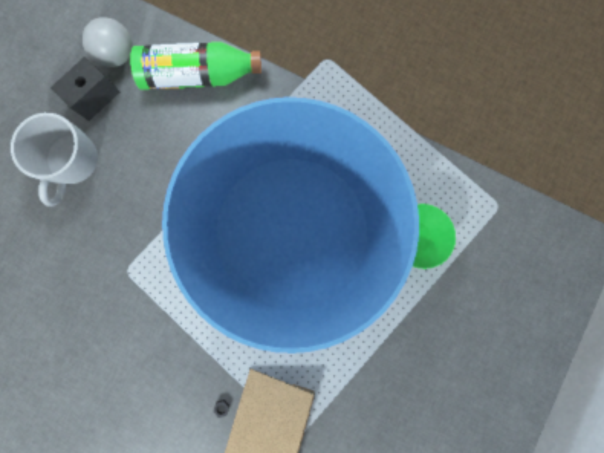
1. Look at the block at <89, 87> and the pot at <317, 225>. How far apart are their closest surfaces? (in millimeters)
211 mm
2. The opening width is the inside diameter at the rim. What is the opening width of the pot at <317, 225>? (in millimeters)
248 mm
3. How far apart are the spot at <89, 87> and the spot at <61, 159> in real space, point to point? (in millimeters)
119 mm
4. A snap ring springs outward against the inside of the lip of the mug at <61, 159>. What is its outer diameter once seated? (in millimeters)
81 mm
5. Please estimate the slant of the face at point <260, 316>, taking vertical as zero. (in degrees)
8°
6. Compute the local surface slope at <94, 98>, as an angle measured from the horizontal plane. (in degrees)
89°
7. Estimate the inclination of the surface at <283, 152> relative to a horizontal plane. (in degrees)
79°
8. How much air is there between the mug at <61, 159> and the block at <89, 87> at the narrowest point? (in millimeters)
17 mm
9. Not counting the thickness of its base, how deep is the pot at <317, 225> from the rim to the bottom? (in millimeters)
183 mm
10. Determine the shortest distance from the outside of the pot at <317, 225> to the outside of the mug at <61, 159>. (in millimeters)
175 mm
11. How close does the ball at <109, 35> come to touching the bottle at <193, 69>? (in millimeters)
11 mm
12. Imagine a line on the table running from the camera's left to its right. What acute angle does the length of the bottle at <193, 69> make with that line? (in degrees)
3°
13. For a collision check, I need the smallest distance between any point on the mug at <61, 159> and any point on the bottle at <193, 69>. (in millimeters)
100 mm
